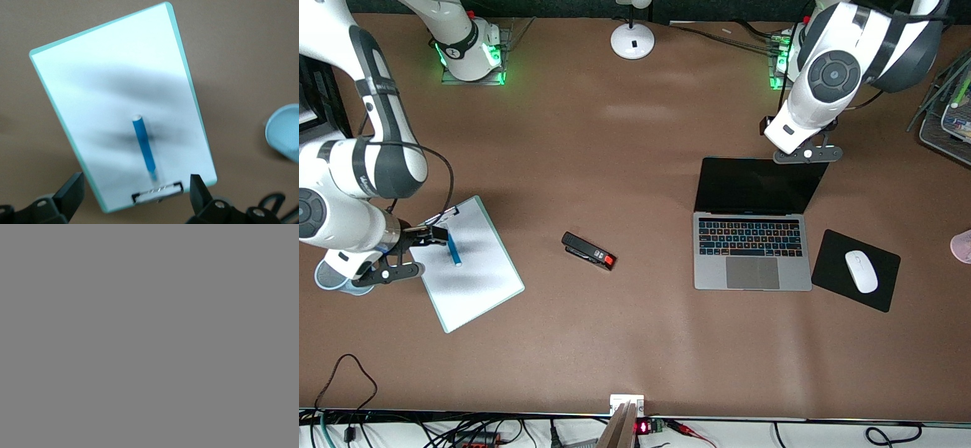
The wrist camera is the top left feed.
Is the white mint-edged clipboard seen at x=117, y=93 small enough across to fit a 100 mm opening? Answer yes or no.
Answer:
No
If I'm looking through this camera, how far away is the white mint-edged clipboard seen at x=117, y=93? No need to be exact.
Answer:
28 cm
